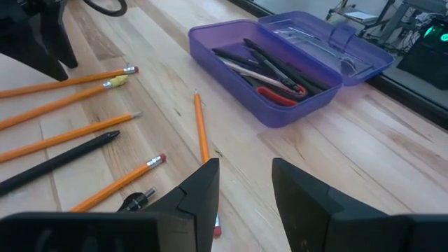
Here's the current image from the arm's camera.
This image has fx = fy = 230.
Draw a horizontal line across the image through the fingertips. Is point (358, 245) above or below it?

Point (358, 245) appears below the fingertips in the image.

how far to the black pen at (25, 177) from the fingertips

201mm away.

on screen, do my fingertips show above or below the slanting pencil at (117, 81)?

The fingertips appear below the slanting pencil at (117, 81) in the shot.

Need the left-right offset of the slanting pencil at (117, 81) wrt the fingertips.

Roughly 152mm to the left.

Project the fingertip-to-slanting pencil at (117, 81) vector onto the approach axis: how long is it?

About 203mm.

